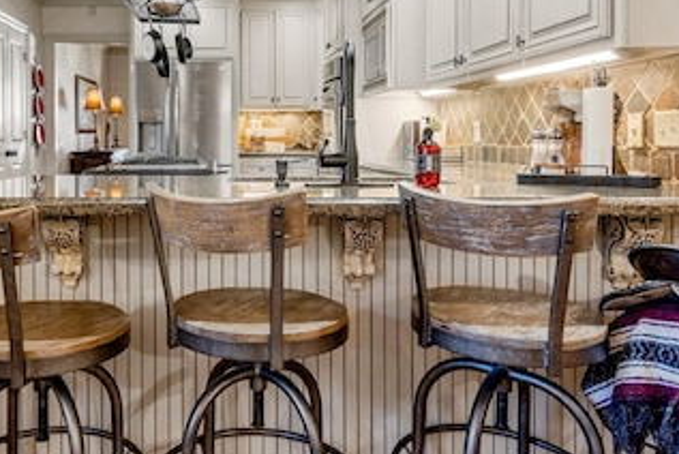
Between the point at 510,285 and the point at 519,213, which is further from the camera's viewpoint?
the point at 510,285

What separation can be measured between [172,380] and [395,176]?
1.80 meters

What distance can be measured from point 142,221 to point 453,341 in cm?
85

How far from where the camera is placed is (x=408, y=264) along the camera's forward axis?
1854mm

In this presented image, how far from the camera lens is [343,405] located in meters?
1.90

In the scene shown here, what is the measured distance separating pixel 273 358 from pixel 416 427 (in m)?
0.42

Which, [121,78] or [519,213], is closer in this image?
[519,213]

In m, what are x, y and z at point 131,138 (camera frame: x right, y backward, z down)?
(-1.97, -5.61, -0.83)

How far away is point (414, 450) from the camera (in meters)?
1.58

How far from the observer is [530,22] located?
2.40 meters

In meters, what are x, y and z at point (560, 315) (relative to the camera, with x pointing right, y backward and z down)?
(0.41, -1.35, 0.16)

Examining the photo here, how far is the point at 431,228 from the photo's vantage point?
136 cm

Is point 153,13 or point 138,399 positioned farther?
point 153,13

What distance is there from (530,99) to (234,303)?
2133mm

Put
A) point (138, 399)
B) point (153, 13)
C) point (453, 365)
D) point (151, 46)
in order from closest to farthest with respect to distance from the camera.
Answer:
point (453, 365)
point (138, 399)
point (153, 13)
point (151, 46)

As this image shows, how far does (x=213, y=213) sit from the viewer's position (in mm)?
1251

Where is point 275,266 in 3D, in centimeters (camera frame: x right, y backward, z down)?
(-14, -128, 8)

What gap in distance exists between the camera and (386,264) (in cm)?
184

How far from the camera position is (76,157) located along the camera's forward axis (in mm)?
6651

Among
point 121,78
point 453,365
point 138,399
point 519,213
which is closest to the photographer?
point 519,213

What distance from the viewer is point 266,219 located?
1.27 meters

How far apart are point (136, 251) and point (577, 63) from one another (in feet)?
5.75

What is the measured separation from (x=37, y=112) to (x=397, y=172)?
12.1ft
